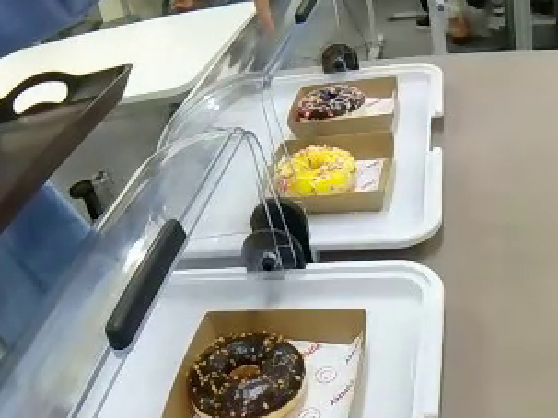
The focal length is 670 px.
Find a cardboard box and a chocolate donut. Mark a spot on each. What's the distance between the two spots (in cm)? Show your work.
Cardboard box: pixel (330, 326), depth: about 55.3 cm
Chocolate donut: pixel (334, 100), depth: about 86.5 cm
Offset across the image: about 28.2 cm
Depth offset = 86.5 - 55.3 = 31.2 cm
Distance = sqrt(offset across the image^2 + depth offset^2) = sqrt(28.2^2 + 31.2^2) = 42.1 cm
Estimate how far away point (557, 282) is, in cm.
57.9
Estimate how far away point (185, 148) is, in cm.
49.7
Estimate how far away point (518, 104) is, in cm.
86.2
